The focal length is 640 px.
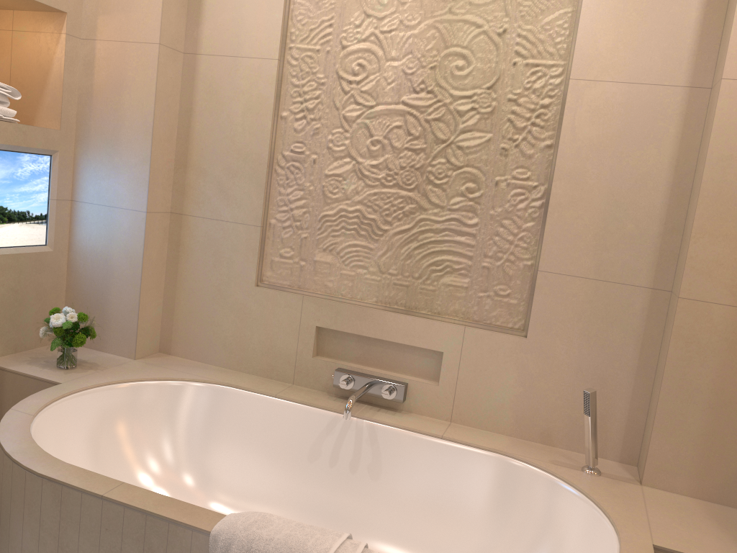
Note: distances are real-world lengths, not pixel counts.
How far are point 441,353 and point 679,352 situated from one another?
80cm

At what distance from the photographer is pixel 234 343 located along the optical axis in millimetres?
2601

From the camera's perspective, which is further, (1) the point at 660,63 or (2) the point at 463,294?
(2) the point at 463,294

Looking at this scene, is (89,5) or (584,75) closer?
(584,75)

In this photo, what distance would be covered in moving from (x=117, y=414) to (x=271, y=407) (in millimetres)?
553

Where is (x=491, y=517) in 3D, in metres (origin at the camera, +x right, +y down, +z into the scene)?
(0.40, 0.78, 2.08)

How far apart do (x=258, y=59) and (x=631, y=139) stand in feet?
4.55

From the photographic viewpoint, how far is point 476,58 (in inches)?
87.2

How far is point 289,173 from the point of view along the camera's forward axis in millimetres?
2483

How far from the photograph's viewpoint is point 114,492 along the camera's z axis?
1553 mm

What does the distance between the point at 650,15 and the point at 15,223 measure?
2333 millimetres

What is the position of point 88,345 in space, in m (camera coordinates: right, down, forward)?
(-1.16, 0.29, 2.66)

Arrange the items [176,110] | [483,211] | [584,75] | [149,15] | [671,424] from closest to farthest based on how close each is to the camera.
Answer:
[671,424], [584,75], [483,211], [149,15], [176,110]

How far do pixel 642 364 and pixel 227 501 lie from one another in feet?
4.99

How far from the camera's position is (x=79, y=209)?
2.61m

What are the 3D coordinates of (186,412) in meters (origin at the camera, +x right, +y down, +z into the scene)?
(-0.69, 0.52, 2.42)

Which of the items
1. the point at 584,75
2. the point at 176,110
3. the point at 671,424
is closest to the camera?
the point at 671,424

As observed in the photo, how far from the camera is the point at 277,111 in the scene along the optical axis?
246 centimetres

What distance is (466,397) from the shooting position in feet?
7.57

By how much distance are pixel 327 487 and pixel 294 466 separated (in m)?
0.14

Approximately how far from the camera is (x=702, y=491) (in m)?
1.94

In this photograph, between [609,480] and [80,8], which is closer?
[609,480]

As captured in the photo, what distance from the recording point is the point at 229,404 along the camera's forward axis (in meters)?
2.43
